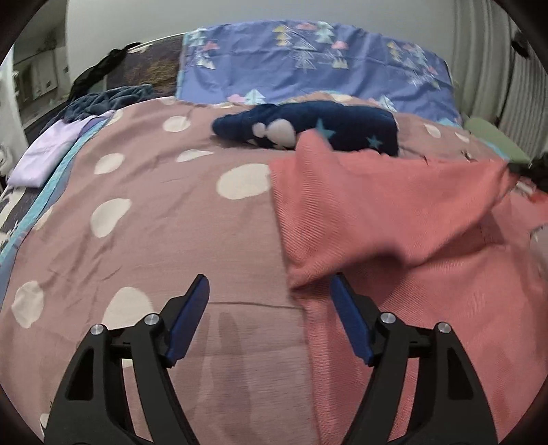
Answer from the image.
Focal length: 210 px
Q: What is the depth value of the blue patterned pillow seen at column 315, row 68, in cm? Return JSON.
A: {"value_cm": 72.5}
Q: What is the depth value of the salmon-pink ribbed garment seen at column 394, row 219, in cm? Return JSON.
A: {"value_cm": 16.9}
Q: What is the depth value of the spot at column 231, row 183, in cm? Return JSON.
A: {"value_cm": 22.9}
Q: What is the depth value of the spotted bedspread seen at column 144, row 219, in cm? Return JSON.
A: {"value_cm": 20.3}
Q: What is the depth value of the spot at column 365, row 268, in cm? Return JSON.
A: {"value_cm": 13.8}
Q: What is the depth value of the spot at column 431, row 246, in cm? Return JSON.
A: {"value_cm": 14.4}
